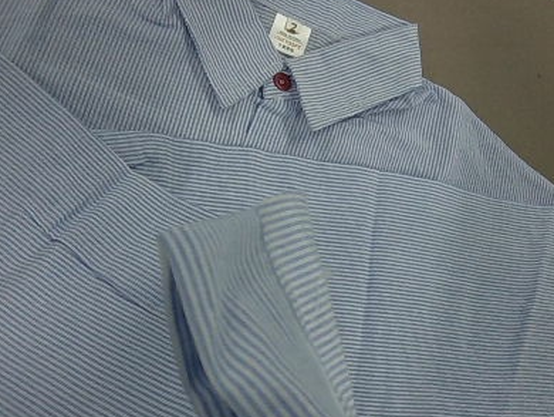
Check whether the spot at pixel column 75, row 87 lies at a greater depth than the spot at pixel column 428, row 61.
no

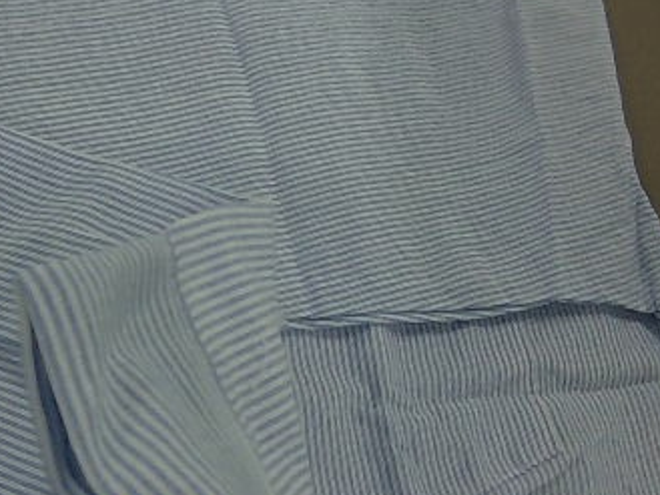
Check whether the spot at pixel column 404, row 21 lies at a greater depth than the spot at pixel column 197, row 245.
yes

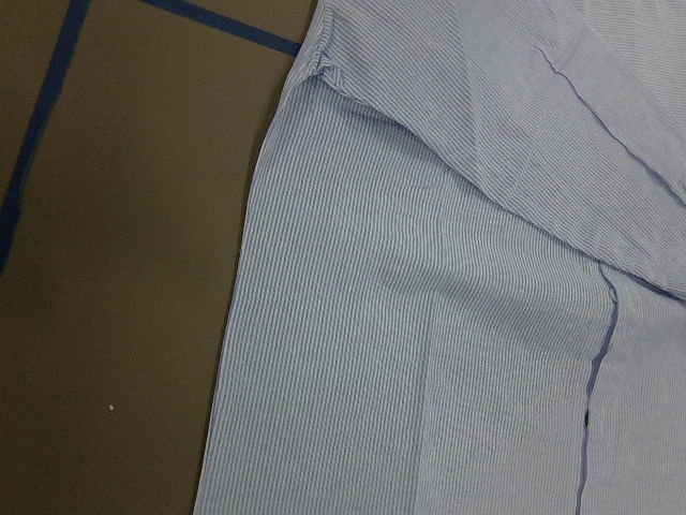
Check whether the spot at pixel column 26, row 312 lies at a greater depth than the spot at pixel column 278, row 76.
no

